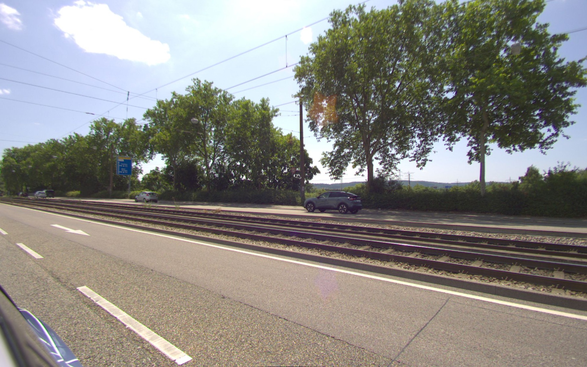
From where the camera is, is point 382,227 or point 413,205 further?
point 413,205

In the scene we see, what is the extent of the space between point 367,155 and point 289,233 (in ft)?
65.4

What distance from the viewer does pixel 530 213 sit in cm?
1979

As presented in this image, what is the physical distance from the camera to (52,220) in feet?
53.4

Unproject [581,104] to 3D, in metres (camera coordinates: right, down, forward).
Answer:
(19.22, -4.97, 20.04)

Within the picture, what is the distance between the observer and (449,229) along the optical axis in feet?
36.8

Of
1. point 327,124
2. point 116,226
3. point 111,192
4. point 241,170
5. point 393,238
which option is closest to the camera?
point 393,238

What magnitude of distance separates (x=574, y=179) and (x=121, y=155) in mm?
73193

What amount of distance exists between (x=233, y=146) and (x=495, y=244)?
102ft

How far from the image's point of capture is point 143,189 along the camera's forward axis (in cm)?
6714

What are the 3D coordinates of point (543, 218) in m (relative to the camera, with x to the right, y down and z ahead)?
(15.54, 2.11, 18.63)

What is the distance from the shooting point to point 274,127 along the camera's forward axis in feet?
130

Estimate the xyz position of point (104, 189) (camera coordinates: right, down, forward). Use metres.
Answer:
(-42.19, 1.47, 69.81)

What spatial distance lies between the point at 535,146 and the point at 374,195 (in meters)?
11.9

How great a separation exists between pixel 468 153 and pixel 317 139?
13.6 meters

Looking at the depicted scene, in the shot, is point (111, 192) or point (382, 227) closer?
point (382, 227)

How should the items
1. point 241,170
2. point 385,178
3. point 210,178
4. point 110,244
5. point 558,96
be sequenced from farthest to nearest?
1. point 241,170
2. point 210,178
3. point 385,178
4. point 558,96
5. point 110,244

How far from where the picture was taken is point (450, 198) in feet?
75.0

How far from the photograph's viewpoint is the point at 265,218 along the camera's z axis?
17.0 m

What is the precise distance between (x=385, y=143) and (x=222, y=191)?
2289cm

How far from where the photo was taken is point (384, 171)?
99.4ft

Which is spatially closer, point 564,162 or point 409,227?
point 409,227

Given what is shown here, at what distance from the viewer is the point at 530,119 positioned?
19.4 meters
